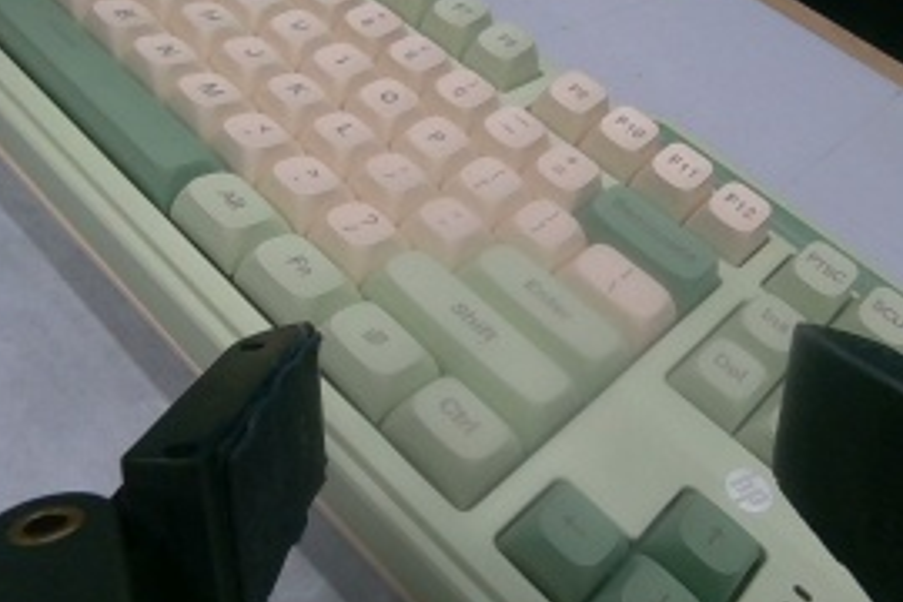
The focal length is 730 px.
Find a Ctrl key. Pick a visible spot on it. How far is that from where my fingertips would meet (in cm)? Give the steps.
Where the fingertips would meet: pixel (550, 393), depth ≈ 11.2 cm
Ctrl key: pixel (443, 426), depth ≈ 13.5 cm
Forward = object depth − fingertip depth = 13.5 − 11.2 = 2.3 cm
Right of the fingertips ≈ -1.8 cm
Down from the fingertips ≈ 0.7 cm
Total distance = √(forward² + right² + down²) = √(2.3² + (-1.8)² + 0.7²) = 3.0 cm
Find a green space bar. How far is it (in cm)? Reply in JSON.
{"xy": [152, 145], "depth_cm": 16.3}
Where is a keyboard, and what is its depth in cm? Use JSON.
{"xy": [306, 138], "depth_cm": 18.0}
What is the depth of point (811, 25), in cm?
44.5
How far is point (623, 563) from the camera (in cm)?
13.1
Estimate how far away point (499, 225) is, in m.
0.177
